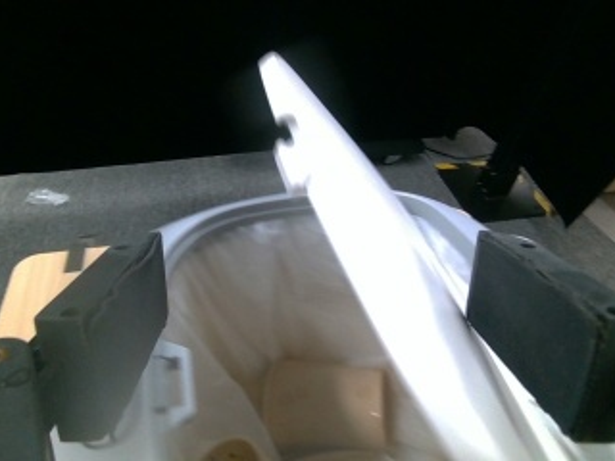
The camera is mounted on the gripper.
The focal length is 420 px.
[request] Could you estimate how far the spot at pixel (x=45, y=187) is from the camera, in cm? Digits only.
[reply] 155
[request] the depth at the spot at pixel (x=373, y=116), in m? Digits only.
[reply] 1.49
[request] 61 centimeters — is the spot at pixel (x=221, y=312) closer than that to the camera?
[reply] yes
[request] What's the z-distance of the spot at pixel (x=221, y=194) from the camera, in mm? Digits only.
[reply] 1588
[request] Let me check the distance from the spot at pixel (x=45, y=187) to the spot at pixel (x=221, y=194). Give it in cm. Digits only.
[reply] 69
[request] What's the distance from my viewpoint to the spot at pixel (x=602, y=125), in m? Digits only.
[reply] 1.20
